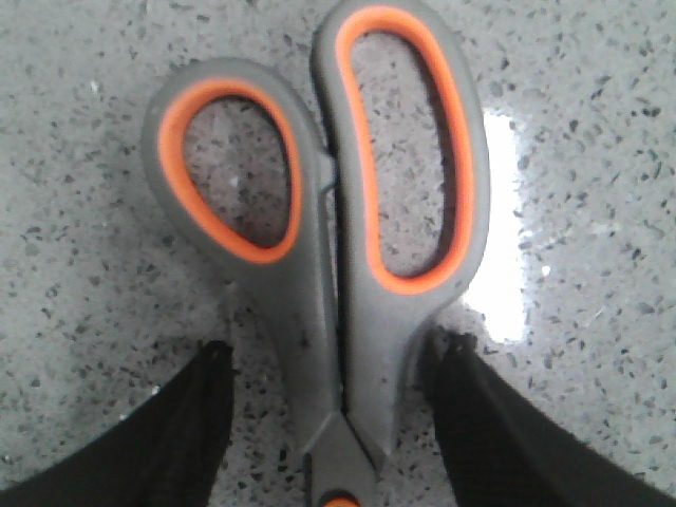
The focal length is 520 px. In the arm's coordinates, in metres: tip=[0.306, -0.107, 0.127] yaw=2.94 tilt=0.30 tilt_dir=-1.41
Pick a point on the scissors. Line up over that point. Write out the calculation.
Scissors: pixel (343, 407)
Spot straight below the gripper: (339, 370)
Gap right in the picture ≈ 0.002 m
Gap up in the picture ≈ -0.009 m
Picture right, in the arm's axes = (cos(yaw), sin(yaw)) = (cos(2.94), sin(2.94)) = (-0.980, 0.200)
Picture up, in the arm's axes = (-sin(yaw), cos(yaw)) = (-0.200, -0.980)
Move = gap right * picture right + gap up * picture up = 0.002 * (-0.980, 0.200) + (-0.009) * (-0.200, -0.980) = (0.000, 0.009) m
Goal = tip + move = (0.306, -0.107) + (0.000, 0.009) = (0.306, -0.098) m
Distance to move = sqrt(0.000^2 + 0.009^2) = 0.009 m
Lined up already (within 0.02 m)? 0.009 < 0.02, so yes
